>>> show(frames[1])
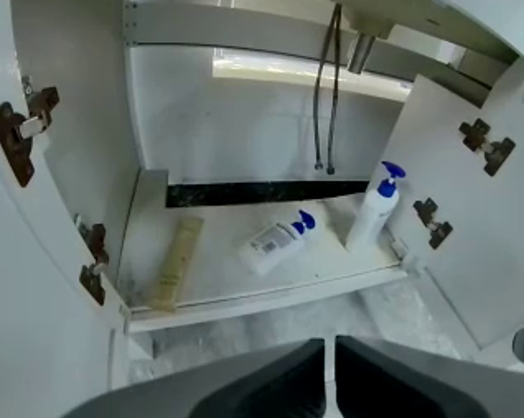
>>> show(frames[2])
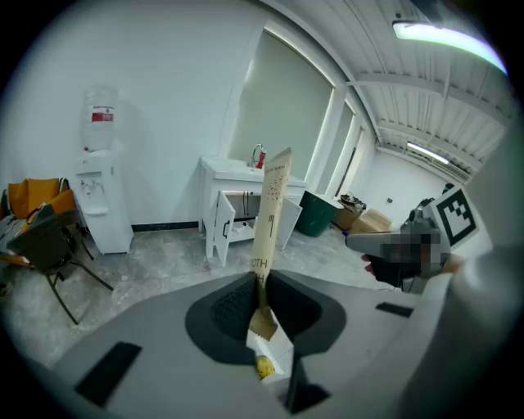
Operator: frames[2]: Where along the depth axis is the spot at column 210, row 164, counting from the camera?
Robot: approx. 86.7 cm
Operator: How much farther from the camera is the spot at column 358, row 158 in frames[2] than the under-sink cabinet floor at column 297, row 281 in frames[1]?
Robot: 251.5 cm
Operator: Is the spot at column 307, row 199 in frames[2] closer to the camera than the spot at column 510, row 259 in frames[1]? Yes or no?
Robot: no
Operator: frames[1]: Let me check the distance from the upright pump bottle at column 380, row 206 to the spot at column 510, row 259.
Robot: approx. 23.2 cm
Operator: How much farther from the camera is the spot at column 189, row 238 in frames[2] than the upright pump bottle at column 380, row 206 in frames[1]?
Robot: 83.3 cm
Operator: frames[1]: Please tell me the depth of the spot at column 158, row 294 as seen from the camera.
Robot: approx. 39.8 cm
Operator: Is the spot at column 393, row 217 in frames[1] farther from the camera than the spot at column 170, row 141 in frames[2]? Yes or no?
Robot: no
